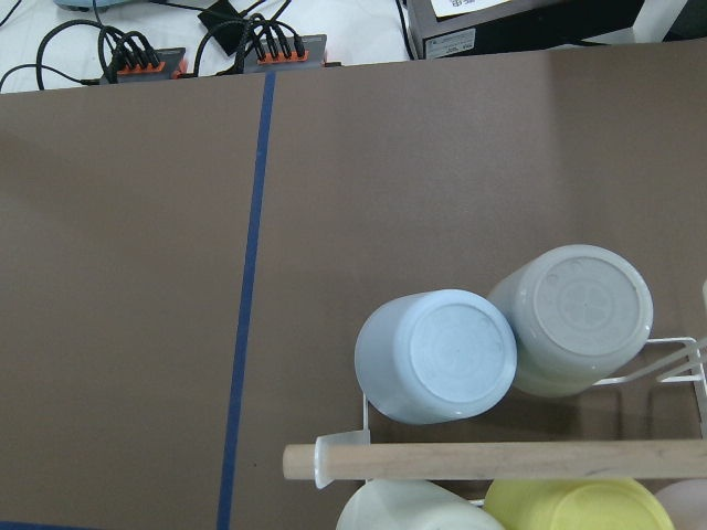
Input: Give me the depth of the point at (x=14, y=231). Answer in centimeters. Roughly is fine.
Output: 47
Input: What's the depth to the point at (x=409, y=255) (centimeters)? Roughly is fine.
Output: 41
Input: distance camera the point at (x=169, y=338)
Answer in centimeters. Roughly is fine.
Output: 42
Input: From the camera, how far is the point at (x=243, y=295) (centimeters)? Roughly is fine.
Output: 42
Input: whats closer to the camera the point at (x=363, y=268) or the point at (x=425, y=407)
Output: point at (x=425, y=407)
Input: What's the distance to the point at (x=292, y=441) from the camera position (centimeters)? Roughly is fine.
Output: 38
